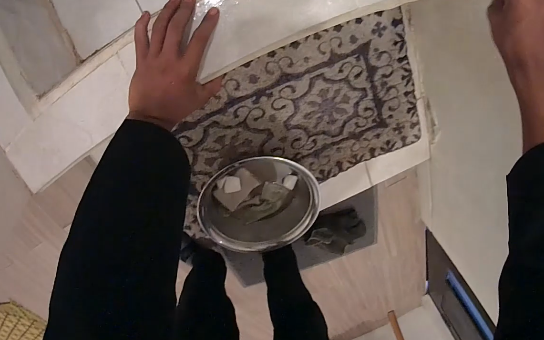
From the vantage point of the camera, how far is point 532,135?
20.4cm

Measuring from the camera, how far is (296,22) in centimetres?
32.6

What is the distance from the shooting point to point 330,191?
76.5 cm

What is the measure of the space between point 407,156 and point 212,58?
2.013ft

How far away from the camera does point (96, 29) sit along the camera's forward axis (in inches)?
17.51

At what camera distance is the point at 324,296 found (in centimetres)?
125.9

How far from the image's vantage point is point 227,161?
0.661 metres

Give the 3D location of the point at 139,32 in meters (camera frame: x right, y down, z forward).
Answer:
(-0.162, -0.162, 0.298)

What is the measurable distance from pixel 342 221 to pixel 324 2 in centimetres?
72.1

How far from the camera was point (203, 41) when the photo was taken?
298 mm

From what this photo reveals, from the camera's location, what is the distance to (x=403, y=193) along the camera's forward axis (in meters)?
0.995

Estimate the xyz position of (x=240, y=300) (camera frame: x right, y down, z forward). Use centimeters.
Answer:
(-15.1, 57.7, 120.8)

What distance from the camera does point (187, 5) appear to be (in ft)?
0.942

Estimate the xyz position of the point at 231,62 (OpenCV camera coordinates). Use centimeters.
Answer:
(-5.2, -13.1, 34.1)
